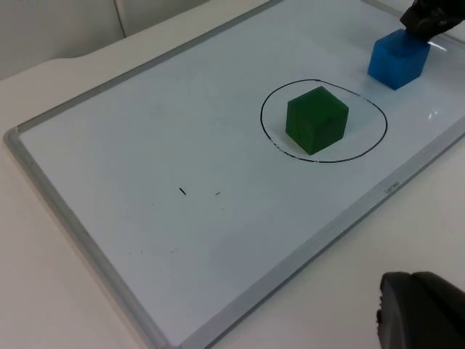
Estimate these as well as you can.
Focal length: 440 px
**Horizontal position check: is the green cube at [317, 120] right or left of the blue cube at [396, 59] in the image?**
left

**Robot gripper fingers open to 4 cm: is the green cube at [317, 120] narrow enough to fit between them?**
no

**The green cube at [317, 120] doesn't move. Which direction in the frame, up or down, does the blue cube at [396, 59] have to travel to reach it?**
down

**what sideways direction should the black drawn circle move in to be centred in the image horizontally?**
left

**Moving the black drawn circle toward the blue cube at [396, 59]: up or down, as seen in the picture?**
up

